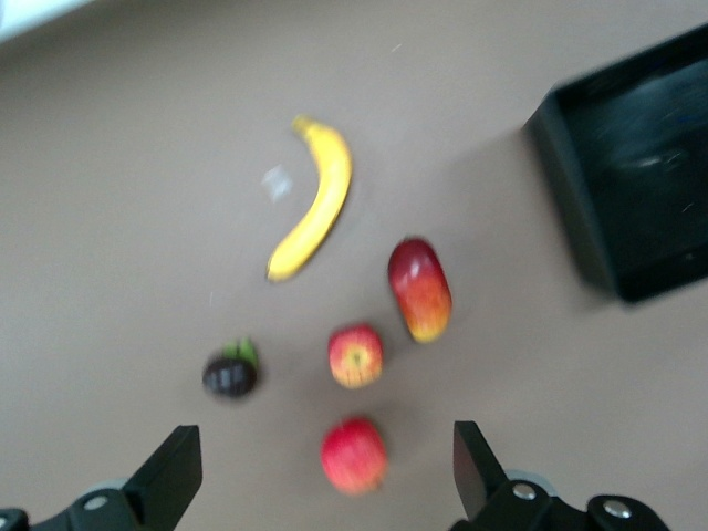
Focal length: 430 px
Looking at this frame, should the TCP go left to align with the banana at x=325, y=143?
Yes.
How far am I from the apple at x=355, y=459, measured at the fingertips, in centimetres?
35.4 cm.
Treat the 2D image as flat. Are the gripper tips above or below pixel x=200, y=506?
Above.
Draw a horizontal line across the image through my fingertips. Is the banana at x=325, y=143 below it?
No.
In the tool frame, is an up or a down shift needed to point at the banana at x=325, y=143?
Up.
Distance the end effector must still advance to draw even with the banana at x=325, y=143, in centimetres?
34.5 cm.
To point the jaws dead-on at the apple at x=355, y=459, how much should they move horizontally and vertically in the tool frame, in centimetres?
0.8 cm right; 18.0 cm down.
